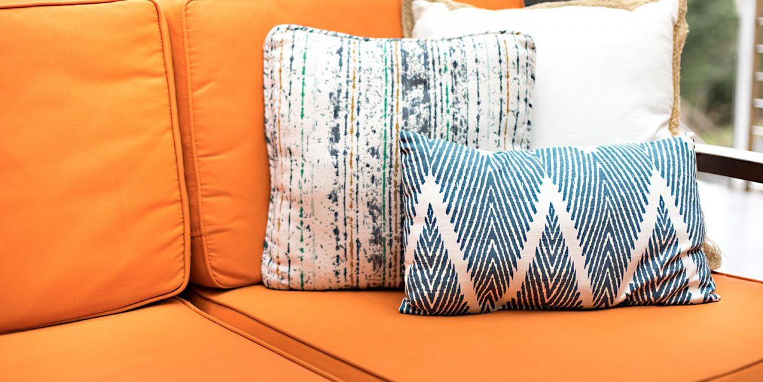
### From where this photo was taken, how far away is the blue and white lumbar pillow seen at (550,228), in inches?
67.0 inches.

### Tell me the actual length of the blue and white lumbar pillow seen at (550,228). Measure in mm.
480 millimetres.

